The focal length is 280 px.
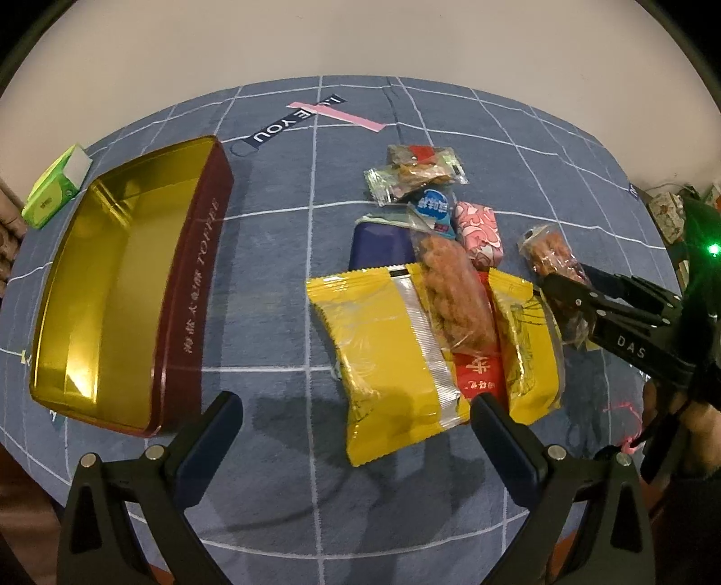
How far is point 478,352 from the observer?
0.145m

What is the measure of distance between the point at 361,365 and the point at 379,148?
0.217 metres

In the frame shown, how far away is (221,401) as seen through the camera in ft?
0.297

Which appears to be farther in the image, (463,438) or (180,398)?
(463,438)

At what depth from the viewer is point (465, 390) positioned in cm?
15.0

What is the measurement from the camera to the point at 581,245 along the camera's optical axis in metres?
0.214

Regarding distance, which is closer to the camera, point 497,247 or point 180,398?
point 180,398

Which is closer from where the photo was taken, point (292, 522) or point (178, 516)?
point (178, 516)

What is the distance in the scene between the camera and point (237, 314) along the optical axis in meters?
0.177

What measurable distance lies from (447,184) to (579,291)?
0.420ft

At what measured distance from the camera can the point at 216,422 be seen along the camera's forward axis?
0.266ft

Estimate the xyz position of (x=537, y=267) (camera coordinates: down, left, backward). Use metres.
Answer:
(-0.035, -0.146, -0.186)

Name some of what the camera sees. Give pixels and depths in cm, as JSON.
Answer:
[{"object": "toffee tin", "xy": [135, 288], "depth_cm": 18.0}]

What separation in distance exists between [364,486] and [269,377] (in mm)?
89

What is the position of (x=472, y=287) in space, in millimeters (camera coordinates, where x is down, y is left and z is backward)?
(-14, -68, -151)

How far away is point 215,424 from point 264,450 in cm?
8.2

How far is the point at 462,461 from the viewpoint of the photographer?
0.146 metres

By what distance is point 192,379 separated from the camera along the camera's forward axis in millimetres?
149
